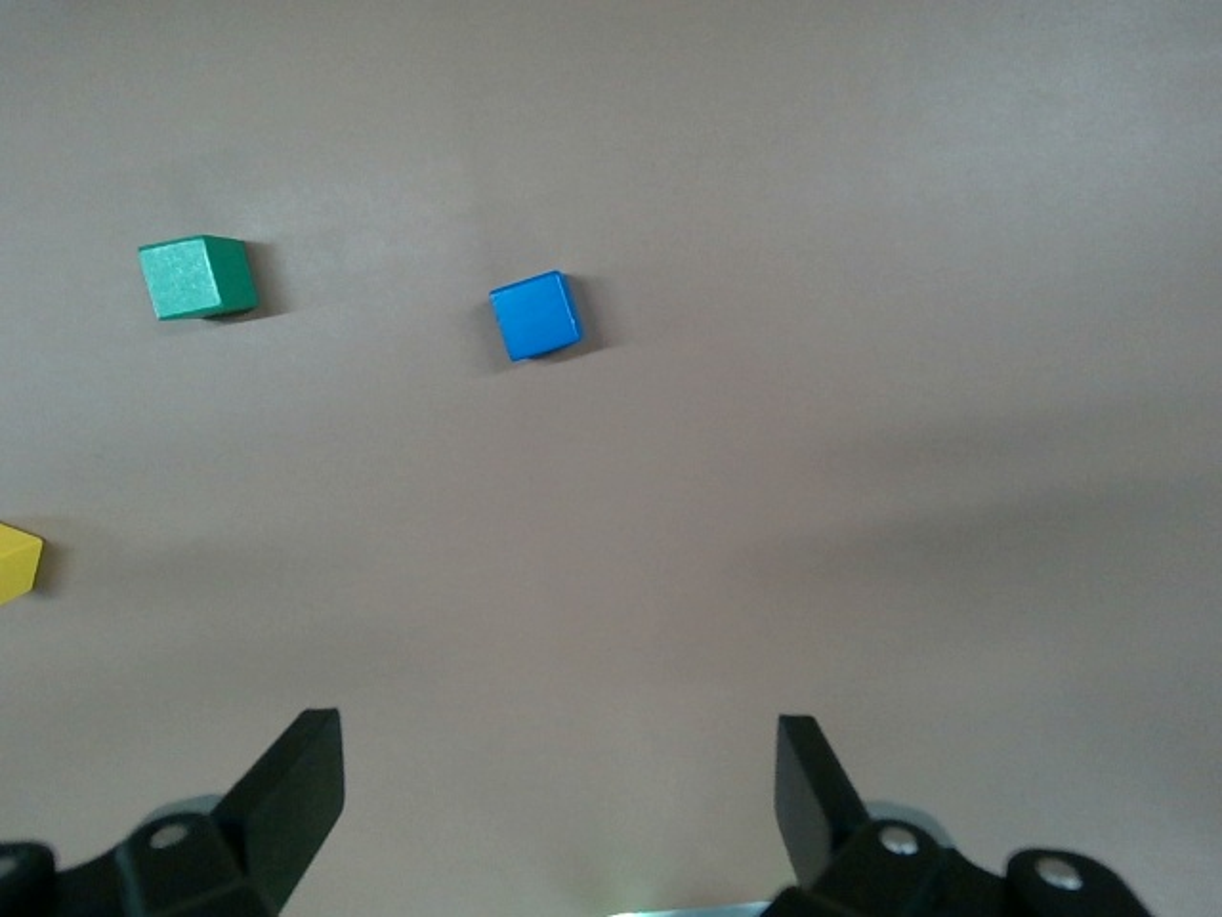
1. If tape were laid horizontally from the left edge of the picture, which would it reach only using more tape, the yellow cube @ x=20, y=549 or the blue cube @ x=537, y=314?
the blue cube
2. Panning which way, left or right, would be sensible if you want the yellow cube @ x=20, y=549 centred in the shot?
left
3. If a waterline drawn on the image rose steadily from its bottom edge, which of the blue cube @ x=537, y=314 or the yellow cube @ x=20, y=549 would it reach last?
the blue cube
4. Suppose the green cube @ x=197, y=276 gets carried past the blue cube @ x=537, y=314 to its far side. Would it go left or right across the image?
right
